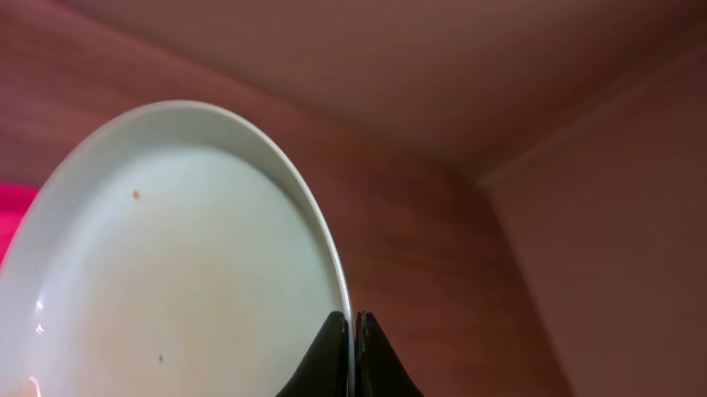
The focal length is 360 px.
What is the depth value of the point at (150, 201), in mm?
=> It's about 121mm away.
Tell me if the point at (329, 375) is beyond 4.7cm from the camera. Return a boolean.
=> true
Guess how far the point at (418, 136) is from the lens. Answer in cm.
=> That's 69.4cm.
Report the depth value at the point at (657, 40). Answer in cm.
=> 60.2cm, roughly.
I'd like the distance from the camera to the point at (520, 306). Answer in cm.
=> Close to 69.6cm.
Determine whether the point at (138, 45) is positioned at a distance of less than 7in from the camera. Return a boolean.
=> false
